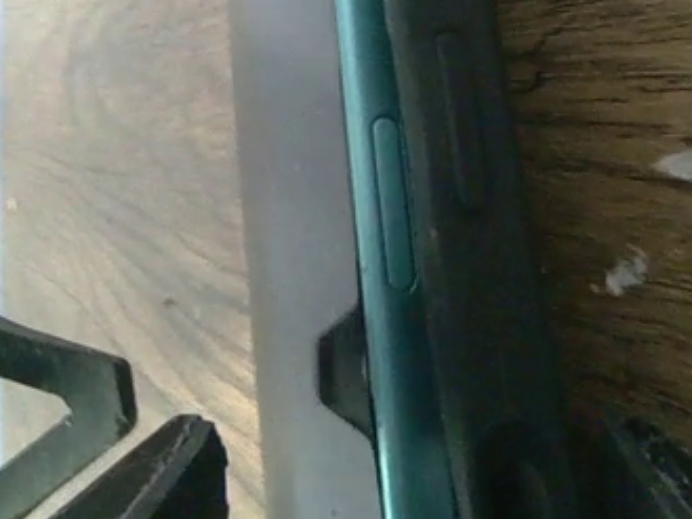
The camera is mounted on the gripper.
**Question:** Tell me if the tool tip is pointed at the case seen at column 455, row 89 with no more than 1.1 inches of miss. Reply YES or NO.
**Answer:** NO

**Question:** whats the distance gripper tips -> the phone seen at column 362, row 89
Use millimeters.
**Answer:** 45 millimeters

